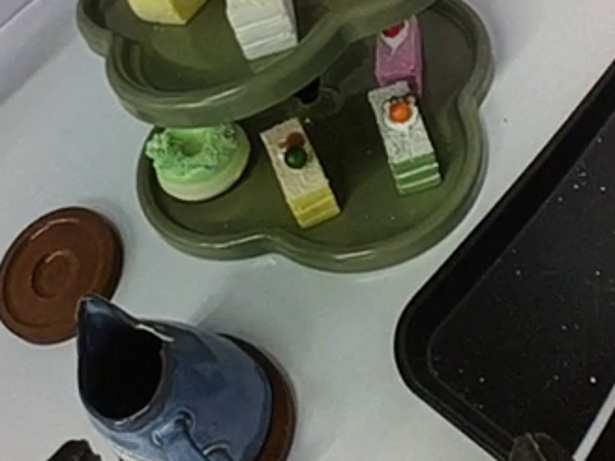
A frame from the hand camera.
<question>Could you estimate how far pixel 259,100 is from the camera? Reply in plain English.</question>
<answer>Looking through the camera, pixel 259,100 is about 287 mm away.</answer>
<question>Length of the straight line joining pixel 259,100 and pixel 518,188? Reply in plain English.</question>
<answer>Measured in 3D, the distance from pixel 259,100 to pixel 518,188 is 166 mm.</answer>
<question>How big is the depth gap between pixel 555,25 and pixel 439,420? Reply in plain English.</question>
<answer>The range offset of pixel 555,25 beyond pixel 439,420 is 115 mm.</answer>
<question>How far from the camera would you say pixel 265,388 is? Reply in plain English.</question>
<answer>From the viewpoint of this photo, pixel 265,388 is 350 mm away.</answer>
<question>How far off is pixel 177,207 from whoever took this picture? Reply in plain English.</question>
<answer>The distance between the lens and pixel 177,207 is 446 mm.</answer>
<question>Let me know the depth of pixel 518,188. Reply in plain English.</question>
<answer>Relative to the camera, pixel 518,188 sits at a depth of 360 mm.</answer>
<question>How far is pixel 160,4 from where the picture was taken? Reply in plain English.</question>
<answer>From the lens, pixel 160,4 is about 336 mm away.</answer>
